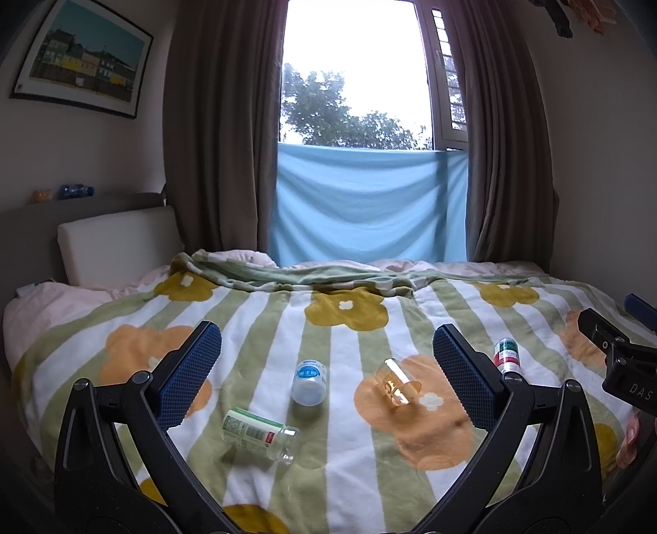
the spot at pixel (373,100)/the spot at pixel (280,340) farther from lens: the spot at pixel (373,100)
distance from the spot at pixel (214,448) to the spot at pixel (500,342): 592 mm
the spot at pixel (214,448) distance from viewpoint: 271 mm
